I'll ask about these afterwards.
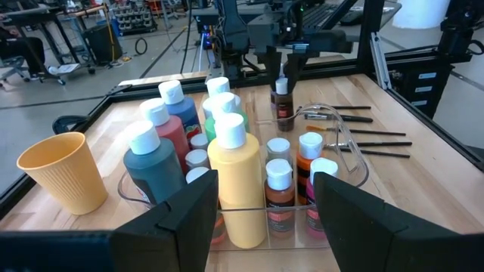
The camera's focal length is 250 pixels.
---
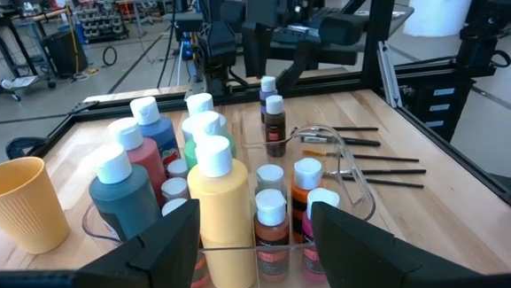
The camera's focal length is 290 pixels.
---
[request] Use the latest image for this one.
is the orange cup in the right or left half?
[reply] left
